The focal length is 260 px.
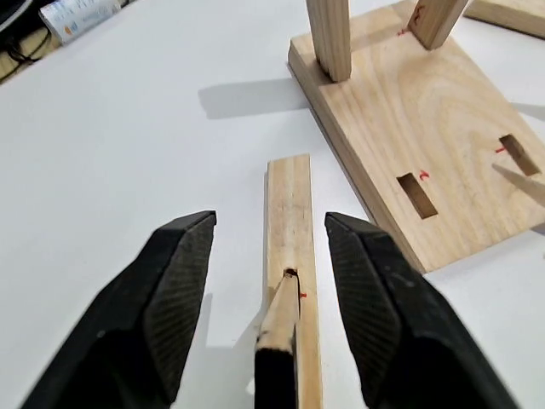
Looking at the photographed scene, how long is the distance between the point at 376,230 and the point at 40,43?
507 mm

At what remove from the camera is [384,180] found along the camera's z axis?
8.07 inches

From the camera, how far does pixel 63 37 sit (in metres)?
0.31

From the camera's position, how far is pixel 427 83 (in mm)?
235

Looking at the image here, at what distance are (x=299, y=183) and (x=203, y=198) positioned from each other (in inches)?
3.65

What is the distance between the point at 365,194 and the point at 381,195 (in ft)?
0.07

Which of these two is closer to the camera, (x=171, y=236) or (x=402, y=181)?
(x=171, y=236)

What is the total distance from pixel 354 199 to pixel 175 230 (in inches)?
7.30

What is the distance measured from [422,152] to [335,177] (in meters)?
0.07

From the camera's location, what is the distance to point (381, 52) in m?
0.25

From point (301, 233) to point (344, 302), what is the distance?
11.4cm

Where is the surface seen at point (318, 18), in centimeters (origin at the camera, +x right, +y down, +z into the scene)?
(3.5, -14.4, 19.4)

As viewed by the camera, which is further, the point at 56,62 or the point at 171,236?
the point at 56,62

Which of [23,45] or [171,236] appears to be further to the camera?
[23,45]

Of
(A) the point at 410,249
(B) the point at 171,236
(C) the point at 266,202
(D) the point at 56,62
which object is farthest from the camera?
(D) the point at 56,62

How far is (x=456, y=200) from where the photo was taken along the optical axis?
0.20 meters

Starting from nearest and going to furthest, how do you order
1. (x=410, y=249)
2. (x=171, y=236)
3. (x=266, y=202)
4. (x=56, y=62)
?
1. (x=171, y=236)
2. (x=410, y=249)
3. (x=266, y=202)
4. (x=56, y=62)

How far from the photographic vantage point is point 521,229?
18.4 centimetres

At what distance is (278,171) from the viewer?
218 mm

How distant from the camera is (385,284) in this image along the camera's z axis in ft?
0.19

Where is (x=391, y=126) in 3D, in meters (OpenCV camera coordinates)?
(0.103, -0.072, 0.222)

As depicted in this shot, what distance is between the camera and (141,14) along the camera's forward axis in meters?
0.34

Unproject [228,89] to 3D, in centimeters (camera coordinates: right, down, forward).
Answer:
(-4.6, -13.3, 28.5)
